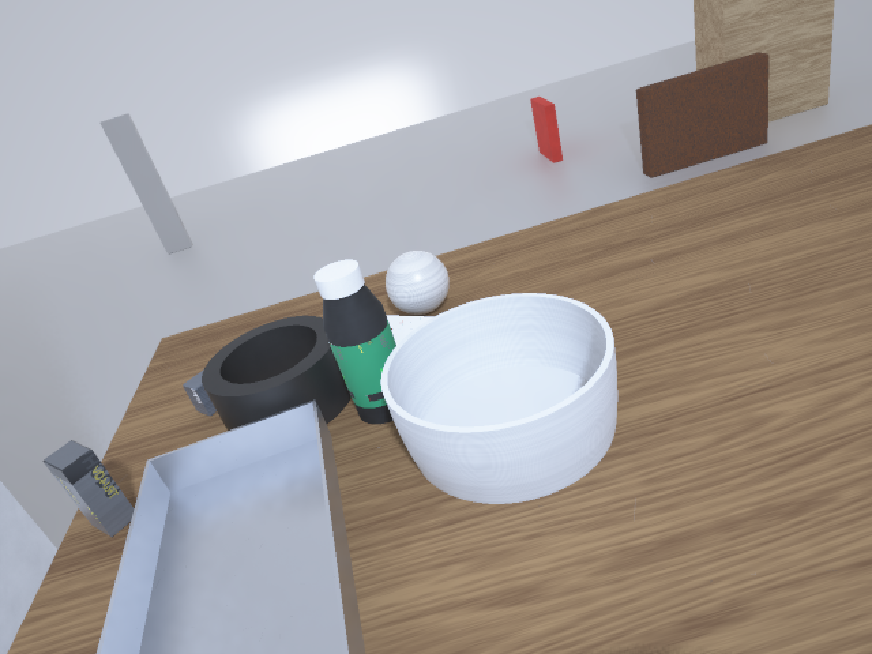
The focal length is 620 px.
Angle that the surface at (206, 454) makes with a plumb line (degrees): 0
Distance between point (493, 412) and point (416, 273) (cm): 16.1
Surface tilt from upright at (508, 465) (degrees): 4
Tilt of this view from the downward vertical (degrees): 61
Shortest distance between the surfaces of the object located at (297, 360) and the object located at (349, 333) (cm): 1.2
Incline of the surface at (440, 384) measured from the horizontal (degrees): 82
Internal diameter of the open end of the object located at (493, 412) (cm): 13.2
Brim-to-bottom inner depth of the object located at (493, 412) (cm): 5.5
